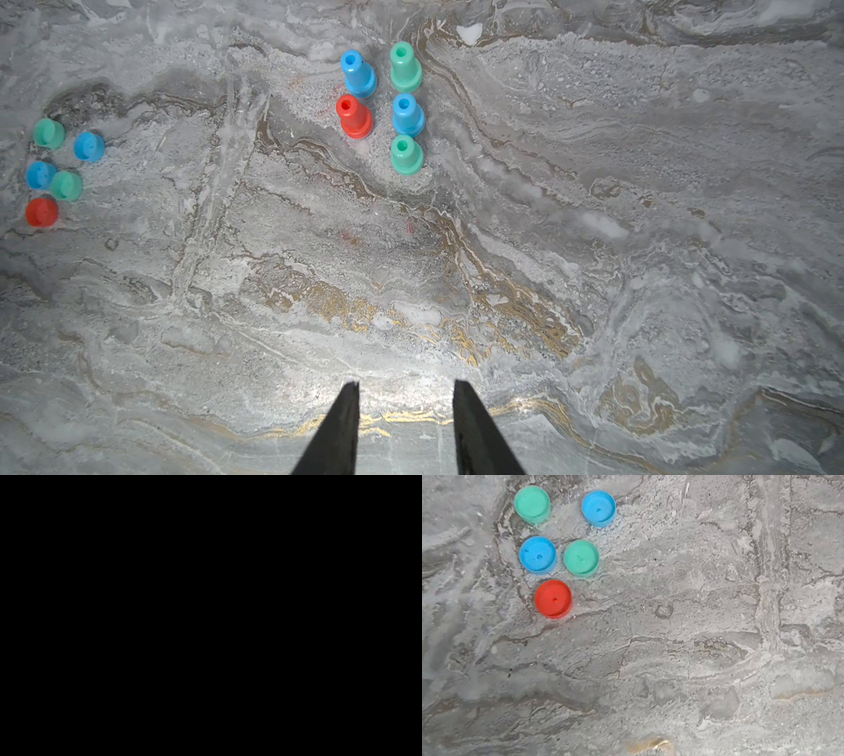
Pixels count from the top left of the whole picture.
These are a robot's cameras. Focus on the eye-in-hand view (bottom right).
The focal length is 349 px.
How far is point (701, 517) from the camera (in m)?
0.29
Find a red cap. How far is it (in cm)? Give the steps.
Position in the image: (554, 599)
Opposite edges: (554, 579), (554, 619)
Apparent span = 619 − 579 = 40 px
Real span ≈ 2.8 cm
Distance from the camera = focal length × real span ÷ apparent span = 349 × 2.8 ÷ 40 = 24.4 cm
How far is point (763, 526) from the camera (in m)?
0.29
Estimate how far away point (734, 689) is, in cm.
25.8
